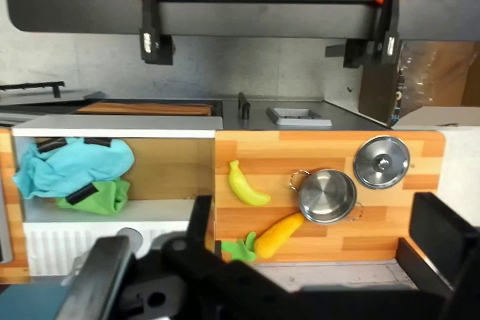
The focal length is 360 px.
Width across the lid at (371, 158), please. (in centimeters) 10 cm
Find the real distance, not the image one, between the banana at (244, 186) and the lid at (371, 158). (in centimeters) 22 cm
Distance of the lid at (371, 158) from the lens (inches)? 24 in
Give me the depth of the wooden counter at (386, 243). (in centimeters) 68 cm
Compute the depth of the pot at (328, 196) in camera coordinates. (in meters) 0.64 m
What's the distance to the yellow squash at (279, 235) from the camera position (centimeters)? 63 cm
